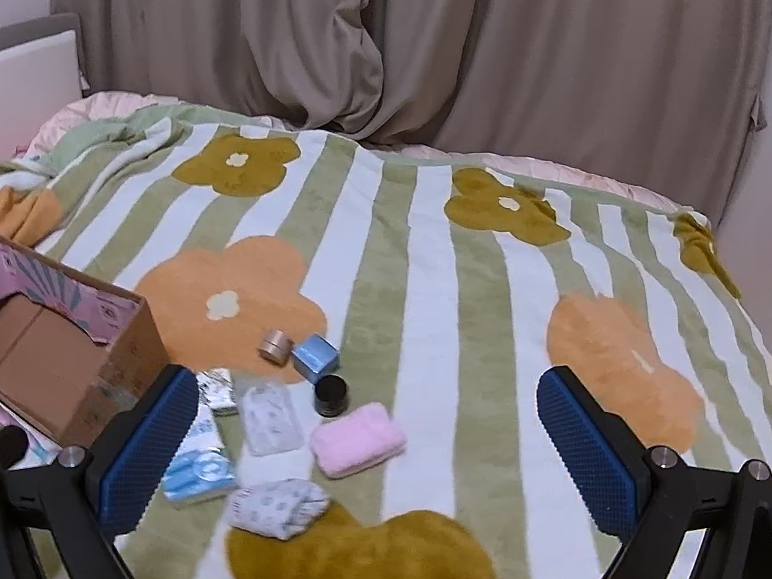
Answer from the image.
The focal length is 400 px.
Weighing the small blue box at 316,357 against the pink fluffy towel at 363,439 for camera distance, the nearer is the pink fluffy towel.
A grasp on the small blue box at 316,357 requires a jaw opening of about 45mm.
